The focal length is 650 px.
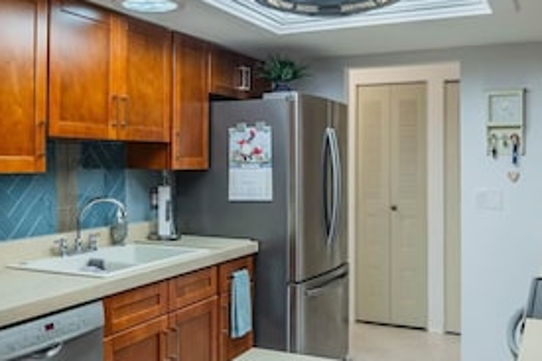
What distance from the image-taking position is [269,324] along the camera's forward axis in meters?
3.48

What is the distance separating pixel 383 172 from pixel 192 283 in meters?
2.59

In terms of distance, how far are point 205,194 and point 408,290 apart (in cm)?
223

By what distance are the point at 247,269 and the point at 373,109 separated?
222cm

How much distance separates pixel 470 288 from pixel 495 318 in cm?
21

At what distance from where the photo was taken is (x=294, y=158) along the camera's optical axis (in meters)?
3.46

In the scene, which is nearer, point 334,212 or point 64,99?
point 64,99

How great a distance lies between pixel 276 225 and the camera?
3472 millimetres

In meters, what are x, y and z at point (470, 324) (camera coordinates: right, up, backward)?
(1.18, -0.85, -3.95)

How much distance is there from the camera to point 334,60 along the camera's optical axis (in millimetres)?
4247

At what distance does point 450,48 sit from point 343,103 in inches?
28.3

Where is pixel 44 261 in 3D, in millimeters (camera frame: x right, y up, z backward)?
(-1001, -354, -2818)

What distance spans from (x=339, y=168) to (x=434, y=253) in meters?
1.53

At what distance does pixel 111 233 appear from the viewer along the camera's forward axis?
10.9ft

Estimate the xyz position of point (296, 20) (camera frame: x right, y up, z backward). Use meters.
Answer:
(0.13, 0.84, -3.34)

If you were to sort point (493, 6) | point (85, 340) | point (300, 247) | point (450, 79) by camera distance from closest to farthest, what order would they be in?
point (85, 340)
point (493, 6)
point (300, 247)
point (450, 79)

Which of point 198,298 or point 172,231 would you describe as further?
point 172,231

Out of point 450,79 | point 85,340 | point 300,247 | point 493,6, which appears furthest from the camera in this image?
point 450,79

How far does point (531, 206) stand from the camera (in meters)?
3.78

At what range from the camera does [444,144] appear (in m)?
4.90

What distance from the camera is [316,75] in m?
4.31

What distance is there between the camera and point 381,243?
17.1 ft

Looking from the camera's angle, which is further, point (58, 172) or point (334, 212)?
point (334, 212)
